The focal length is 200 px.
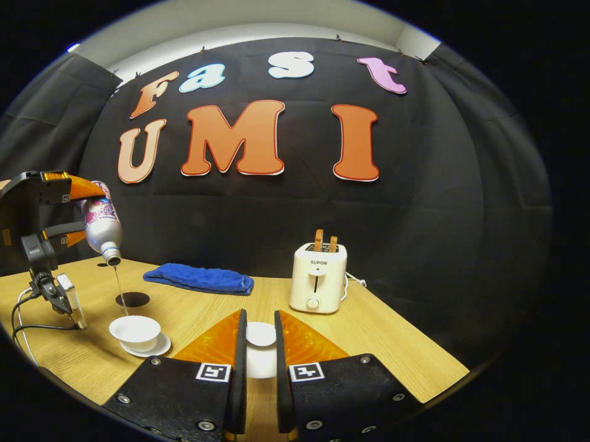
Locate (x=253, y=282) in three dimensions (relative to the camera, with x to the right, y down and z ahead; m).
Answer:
(-0.129, 0.228, 0.596)

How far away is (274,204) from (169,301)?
439 millimetres

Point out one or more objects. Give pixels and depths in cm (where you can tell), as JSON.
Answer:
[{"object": "wooden table", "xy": [385, 344], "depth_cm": 26.3}, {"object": "blue folded cloth", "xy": [200, 279], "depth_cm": 52.4}, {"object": "open white teacup", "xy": [134, 330], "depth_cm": 16.1}, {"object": "bottle", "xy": [101, 224], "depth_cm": 17.8}, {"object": "cream toaster", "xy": [318, 277], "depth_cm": 39.5}, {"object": "white teacup lid", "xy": [261, 336]}]

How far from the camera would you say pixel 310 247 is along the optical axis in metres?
0.529

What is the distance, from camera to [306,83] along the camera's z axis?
556 mm

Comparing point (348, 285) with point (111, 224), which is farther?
point (348, 285)

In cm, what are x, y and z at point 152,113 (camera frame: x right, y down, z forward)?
(-61.7, -58.3, 58.9)

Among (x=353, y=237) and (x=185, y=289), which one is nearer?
(x=185, y=289)

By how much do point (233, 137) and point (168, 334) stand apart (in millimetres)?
649

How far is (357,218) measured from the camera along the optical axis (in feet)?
1.942

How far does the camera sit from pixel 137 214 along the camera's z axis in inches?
23.52

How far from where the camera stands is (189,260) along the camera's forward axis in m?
0.626

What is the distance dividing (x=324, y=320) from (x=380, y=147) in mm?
572

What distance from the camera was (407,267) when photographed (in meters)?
0.591

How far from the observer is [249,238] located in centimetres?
62.0

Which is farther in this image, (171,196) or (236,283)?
(171,196)

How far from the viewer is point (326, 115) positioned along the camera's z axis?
21.75 inches

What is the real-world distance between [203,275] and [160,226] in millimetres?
279
